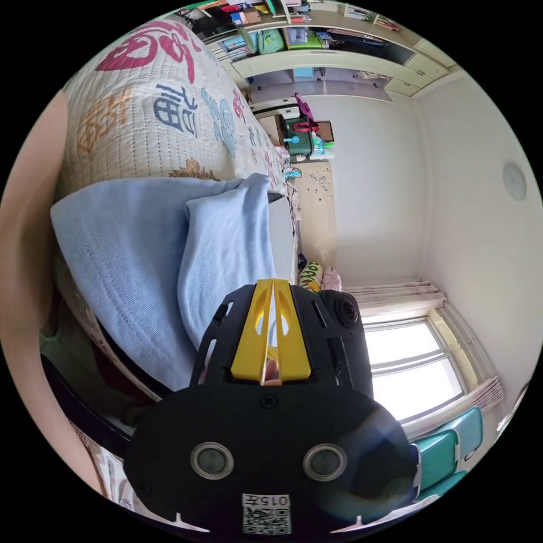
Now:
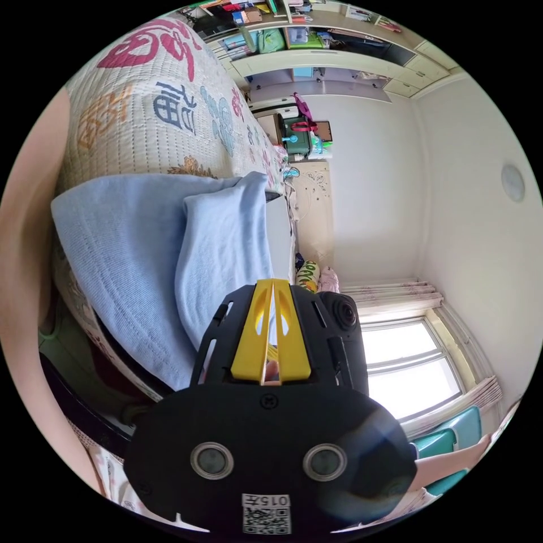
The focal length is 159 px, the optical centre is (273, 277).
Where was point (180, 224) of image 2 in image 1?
[183, 228]
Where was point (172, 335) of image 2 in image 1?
[175, 340]
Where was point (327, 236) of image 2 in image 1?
[329, 236]
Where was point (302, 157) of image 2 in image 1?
[304, 158]
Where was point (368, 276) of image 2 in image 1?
[371, 277]
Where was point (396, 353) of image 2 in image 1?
[399, 353]
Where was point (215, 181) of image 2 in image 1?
[217, 183]
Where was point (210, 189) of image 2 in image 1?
[212, 191]
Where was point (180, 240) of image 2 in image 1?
[182, 244]
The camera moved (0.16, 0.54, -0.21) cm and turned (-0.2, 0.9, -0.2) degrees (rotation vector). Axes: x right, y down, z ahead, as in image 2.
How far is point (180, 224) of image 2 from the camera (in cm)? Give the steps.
Match in image 1: (183, 228)
Lens distortion: too large to triangulate
Estimated depth ≈ 21.4 cm
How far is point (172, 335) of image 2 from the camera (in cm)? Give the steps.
Match in image 1: (175, 340)
Lens distortion: too large to triangulate
Estimated depth ≈ 18.7 cm
